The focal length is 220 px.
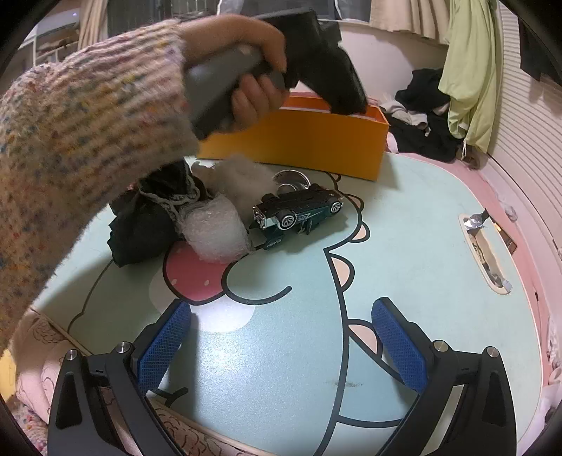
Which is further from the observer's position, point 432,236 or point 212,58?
point 432,236

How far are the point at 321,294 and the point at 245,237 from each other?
0.06m

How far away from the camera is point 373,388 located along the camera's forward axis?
0.08 m

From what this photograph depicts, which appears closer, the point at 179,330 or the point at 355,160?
the point at 179,330

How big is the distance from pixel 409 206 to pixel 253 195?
0.15 metres

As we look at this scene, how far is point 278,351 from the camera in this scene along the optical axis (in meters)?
0.10

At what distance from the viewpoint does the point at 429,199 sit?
19.7 cm

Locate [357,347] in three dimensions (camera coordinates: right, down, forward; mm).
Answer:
(39, 57, 98)

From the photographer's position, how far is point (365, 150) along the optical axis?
0.19 metres

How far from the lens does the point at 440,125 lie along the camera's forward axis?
0.72 m

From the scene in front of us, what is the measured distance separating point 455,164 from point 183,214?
1.02 m

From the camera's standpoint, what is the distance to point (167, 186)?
12.6cm

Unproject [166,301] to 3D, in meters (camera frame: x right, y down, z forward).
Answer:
(-0.072, 0.039, 0.119)

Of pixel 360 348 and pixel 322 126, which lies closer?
pixel 360 348

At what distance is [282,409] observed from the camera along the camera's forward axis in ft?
0.25

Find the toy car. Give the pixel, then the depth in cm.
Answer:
(299, 210), 13.9 cm

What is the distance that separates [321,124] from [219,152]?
0.13 meters

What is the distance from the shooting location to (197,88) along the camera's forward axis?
69 mm
